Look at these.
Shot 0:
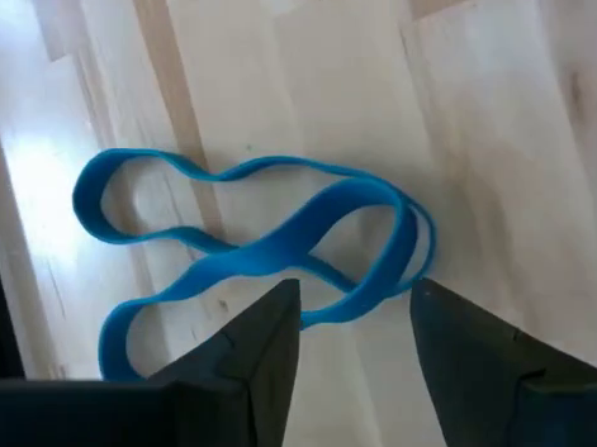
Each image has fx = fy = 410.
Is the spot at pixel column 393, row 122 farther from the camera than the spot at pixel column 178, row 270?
No.
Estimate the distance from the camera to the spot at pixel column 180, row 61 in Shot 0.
17.7 centimeters.
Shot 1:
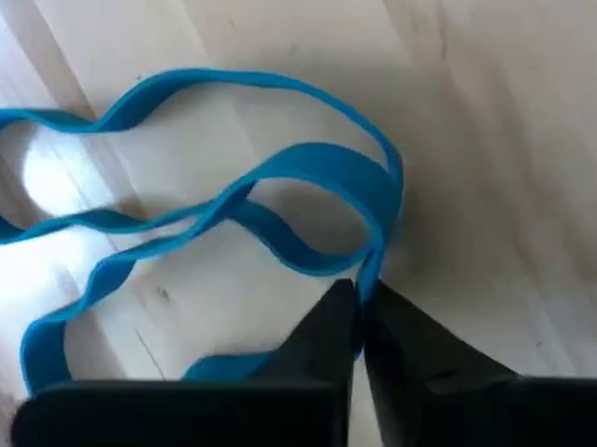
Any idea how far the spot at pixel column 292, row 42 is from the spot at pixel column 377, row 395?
8.6 centimeters.
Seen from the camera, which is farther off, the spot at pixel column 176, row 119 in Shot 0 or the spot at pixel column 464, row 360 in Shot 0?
The spot at pixel column 176, row 119 in Shot 0.
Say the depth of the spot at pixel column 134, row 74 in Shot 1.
12.1 centimeters.
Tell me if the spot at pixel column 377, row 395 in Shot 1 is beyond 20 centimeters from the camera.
No.
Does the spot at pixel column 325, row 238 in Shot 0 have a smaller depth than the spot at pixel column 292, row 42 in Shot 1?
No.
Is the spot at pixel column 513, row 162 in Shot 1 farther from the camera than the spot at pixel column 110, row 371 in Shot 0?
No.
